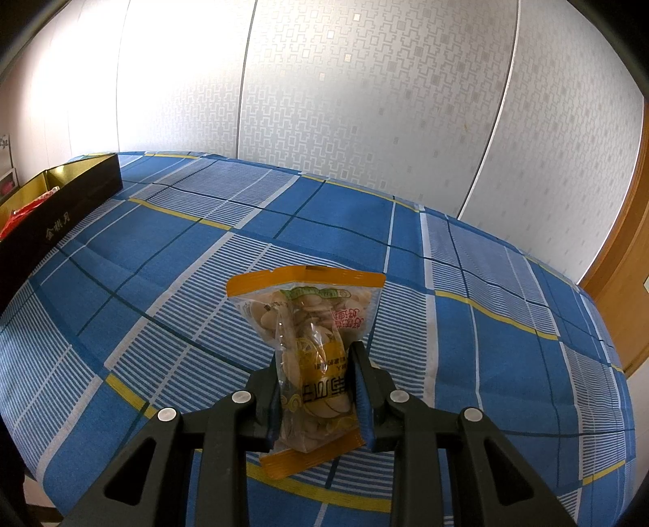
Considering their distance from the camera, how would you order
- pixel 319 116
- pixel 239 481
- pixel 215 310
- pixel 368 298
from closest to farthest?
pixel 239 481 → pixel 368 298 → pixel 215 310 → pixel 319 116

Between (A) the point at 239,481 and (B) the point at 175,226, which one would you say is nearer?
(A) the point at 239,481

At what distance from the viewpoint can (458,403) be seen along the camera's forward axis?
0.381 ft

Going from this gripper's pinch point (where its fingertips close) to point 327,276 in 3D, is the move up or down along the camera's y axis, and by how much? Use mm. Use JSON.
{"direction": "up", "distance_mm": 39}

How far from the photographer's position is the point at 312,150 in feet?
1.150

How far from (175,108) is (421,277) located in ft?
1.688

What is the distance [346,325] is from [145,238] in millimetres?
193

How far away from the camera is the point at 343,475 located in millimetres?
86

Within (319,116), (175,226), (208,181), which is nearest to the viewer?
(175,226)

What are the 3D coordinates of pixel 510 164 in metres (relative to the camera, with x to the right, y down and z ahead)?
(0.294, -0.182, 0.266)

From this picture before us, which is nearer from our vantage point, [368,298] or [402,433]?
[402,433]

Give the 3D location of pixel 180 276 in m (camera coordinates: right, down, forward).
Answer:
(-0.099, -0.005, 0.158)

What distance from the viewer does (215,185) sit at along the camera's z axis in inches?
10.65

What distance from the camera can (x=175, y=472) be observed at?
4.5cm

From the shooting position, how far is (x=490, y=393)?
0.122m

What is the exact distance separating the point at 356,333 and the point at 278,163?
35.9cm

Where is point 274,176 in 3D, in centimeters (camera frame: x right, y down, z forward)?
(-6.0, -14.4, 30.9)

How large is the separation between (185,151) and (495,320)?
51.4 cm

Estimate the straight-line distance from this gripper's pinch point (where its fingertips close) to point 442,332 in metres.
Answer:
0.089

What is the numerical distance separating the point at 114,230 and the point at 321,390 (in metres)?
0.245

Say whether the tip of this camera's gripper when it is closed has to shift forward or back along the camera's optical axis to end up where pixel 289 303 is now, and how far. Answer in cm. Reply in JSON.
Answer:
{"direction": "back", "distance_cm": 3.1}

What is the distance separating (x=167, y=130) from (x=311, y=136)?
0.314m

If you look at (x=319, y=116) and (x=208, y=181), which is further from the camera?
(x=319, y=116)

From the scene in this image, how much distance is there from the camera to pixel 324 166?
36.3 cm

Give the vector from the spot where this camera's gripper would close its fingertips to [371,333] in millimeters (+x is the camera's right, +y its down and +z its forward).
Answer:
(31, -6, 20)

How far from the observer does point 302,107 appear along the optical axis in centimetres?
30.9

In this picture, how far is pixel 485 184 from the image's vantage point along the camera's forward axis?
0.303m
